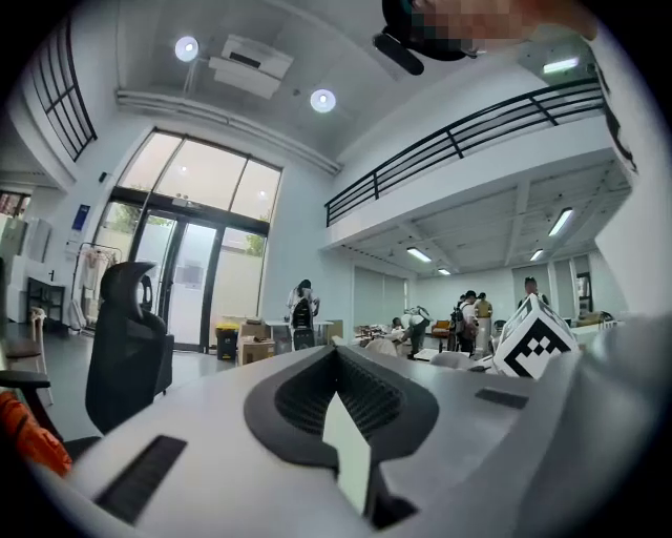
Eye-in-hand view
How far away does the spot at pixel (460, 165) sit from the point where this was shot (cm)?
Relative to the camera, the spot at pixel (460, 165) sits at a depth of 154.9 centimeters.
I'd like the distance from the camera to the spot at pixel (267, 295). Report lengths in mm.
From the viewpoint of this photo, the spot at pixel (267, 295) is 2930 millimeters away.
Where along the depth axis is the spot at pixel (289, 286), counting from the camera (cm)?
From where the picture was taken, the spot at pixel (289, 286) is about 324.4 centimeters away.
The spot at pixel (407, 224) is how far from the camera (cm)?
In camera coordinates, the spot at pixel (407, 224) has a depth of 262.3 centimeters.
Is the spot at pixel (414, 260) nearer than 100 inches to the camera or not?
no
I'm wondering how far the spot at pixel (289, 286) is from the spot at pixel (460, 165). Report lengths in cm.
Going straight from the spot at pixel (460, 165) to the spot at pixel (289, 286) covers 356.1 centimeters.
